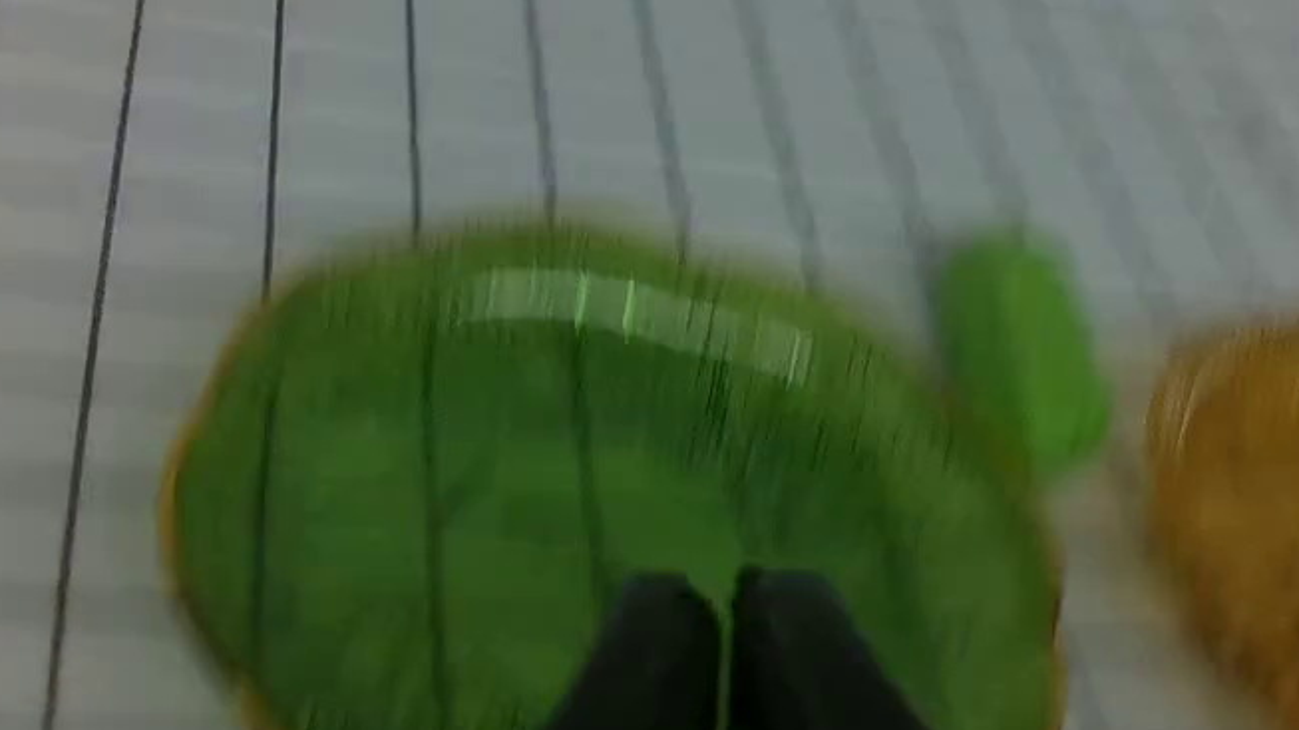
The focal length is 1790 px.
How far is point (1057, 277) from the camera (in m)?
0.62
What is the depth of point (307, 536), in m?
0.49
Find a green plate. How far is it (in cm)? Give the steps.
Position in the image: (532, 414)
Opposite edges: (171, 563), (1032, 491)
Span in pixels = sqrt((1032 - 171)**2 + (563 - 491)**2) = 864 px
Actual span ~ 24.5 cm
Distance from the camera = focal length * actual span / span in pixels = 1790 * 24.5 / 864 = 50.8 cm
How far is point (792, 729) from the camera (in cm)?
9.3
